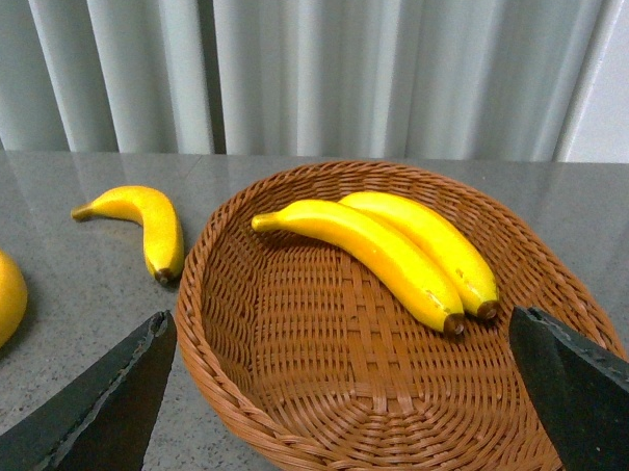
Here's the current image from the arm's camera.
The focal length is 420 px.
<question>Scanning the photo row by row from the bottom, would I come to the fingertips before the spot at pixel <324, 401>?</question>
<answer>nope</answer>
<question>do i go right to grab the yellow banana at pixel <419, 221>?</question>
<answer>yep</answer>
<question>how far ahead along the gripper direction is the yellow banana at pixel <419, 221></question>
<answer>around 0.24 metres</answer>
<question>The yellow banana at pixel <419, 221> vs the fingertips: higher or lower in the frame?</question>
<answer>higher</answer>
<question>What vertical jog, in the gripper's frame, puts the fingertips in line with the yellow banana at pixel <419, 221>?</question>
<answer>0.11 metres down</answer>
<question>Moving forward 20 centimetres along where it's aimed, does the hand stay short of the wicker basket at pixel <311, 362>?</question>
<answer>nope</answer>
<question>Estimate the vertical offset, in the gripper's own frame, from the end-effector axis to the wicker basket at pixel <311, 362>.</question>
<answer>0.14 metres down</answer>
